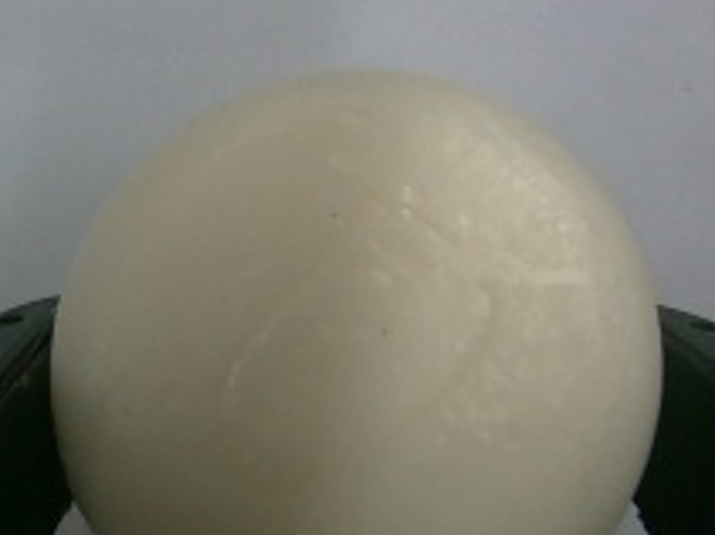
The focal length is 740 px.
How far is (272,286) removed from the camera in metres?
0.066

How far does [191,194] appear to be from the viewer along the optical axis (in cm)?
6.8

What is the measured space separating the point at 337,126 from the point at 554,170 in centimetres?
2.1

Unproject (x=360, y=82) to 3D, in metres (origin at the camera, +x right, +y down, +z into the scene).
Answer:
(0.000, -0.017, 0.072)

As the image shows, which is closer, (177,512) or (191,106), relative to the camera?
(177,512)

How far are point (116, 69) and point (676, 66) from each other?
3.25 inches

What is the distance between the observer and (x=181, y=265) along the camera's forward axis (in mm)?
67

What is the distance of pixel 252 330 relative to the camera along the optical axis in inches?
2.59

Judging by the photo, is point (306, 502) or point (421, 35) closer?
point (306, 502)

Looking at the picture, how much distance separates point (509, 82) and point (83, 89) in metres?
0.064

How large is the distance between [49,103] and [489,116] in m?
0.072

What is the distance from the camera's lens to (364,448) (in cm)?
6.5

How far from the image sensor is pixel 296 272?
0.066 meters

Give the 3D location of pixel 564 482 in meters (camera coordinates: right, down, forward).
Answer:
(0.018, 0.020, 0.067)

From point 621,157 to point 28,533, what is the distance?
0.094m

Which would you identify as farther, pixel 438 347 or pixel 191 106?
pixel 191 106

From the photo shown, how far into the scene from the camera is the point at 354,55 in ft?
0.369

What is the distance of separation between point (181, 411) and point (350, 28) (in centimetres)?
6.9

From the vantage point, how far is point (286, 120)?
6.9 cm

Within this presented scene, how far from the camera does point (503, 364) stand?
67 mm

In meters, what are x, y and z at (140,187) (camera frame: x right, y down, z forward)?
(-0.021, -0.008, 0.071)
